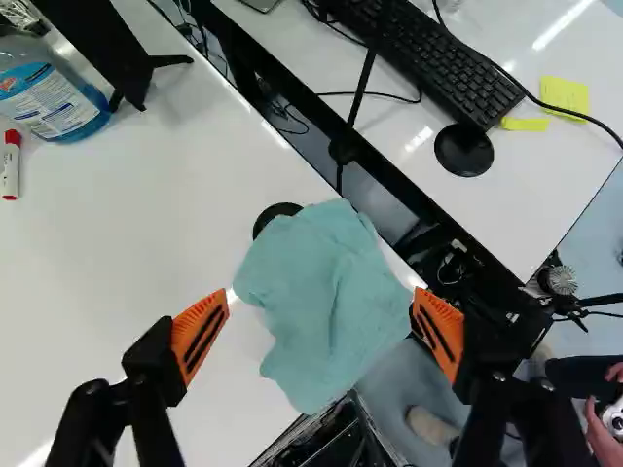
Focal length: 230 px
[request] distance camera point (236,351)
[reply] 0.295 m
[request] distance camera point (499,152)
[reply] 0.353 m
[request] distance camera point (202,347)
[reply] 0.145 m
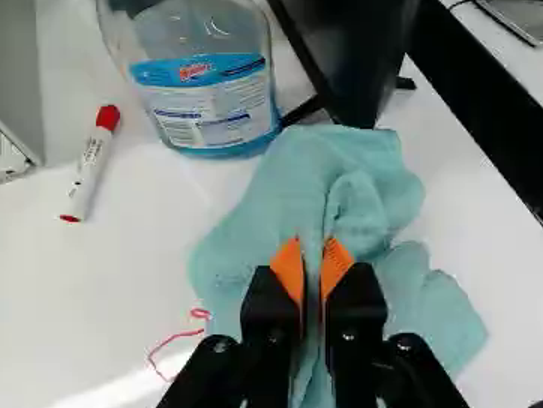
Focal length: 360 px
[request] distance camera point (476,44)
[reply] 0.381 m
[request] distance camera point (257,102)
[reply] 0.290 m
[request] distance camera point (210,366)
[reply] 0.120 m
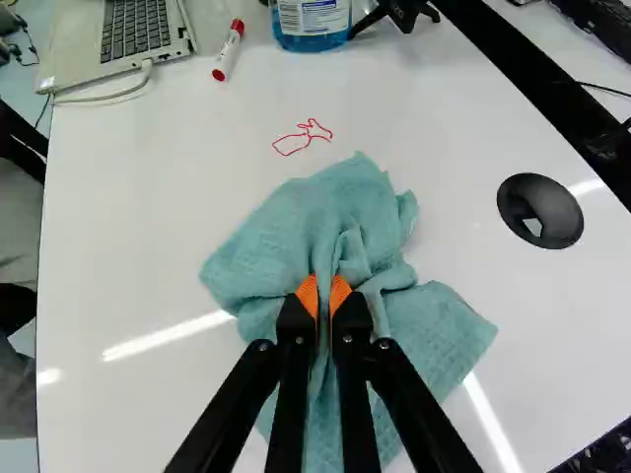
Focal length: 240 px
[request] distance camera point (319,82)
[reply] 0.316 m
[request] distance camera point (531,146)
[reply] 0.276 m
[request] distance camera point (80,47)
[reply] 0.314 m
